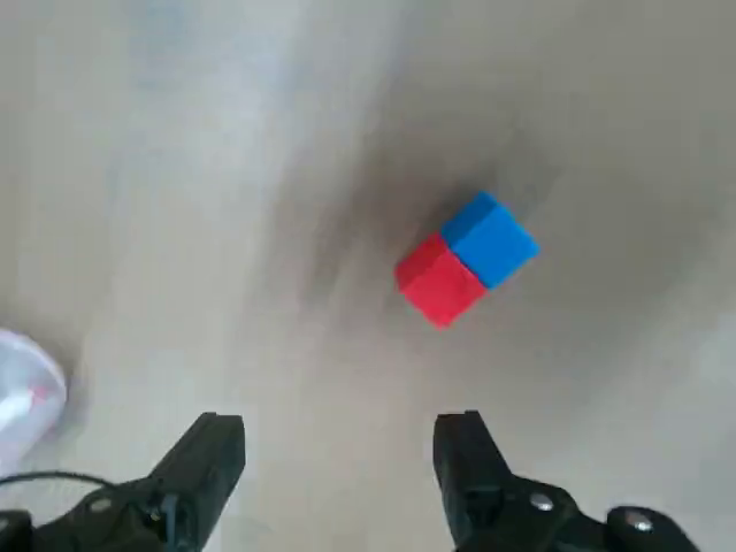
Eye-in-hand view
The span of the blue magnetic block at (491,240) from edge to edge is 44 millimetres.
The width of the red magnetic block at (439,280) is 45 millimetres.
